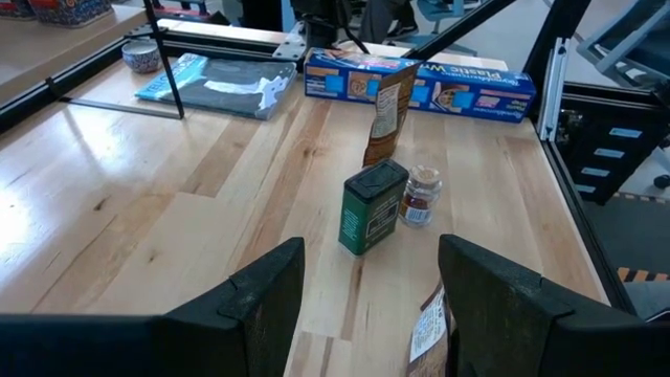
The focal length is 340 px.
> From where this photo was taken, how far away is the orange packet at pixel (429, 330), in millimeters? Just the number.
208
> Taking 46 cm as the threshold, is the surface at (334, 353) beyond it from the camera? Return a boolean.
False
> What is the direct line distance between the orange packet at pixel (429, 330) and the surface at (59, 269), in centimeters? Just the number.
32.6
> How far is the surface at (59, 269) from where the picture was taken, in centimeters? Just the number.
30.6
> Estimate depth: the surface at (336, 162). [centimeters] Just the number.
43.7
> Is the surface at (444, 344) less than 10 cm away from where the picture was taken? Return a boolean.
False
